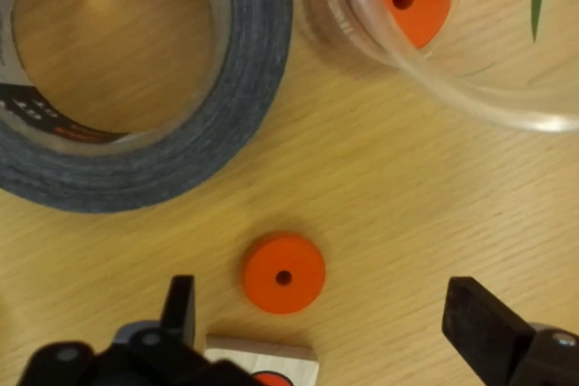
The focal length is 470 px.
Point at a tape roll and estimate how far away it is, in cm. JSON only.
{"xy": [79, 168], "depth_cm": 14.8}
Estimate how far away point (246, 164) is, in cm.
19.9
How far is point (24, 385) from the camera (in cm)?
9.7
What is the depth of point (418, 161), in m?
0.204
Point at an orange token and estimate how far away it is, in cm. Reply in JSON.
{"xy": [283, 273], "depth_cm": 20.9}
